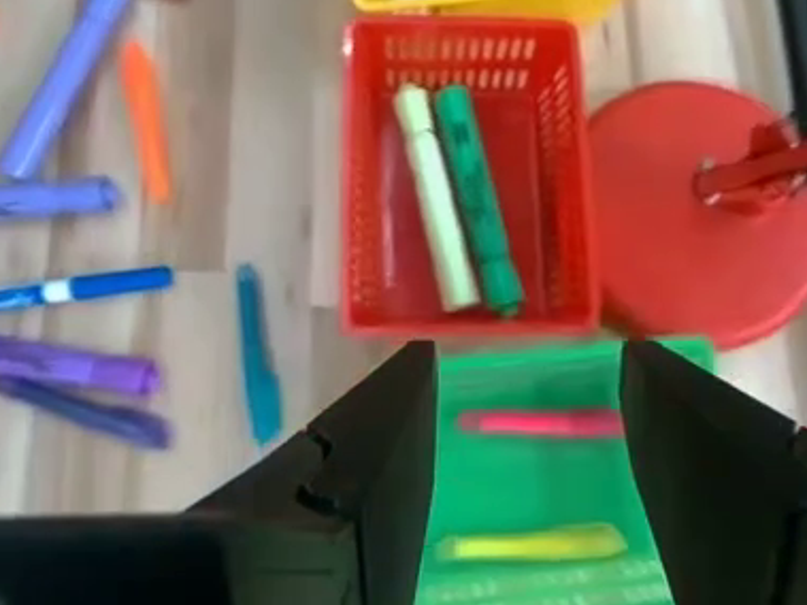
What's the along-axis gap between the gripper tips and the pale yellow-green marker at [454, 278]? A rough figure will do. Approx. 22 centimeters
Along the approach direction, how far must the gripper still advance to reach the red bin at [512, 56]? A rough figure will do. Approx. 27 centimeters
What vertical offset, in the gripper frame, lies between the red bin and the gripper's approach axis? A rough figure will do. Up 2 centimeters
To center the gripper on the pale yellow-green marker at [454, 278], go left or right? Left
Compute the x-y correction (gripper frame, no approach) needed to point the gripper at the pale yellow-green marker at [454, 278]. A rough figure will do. Left 2 centimeters; down 8 centimeters
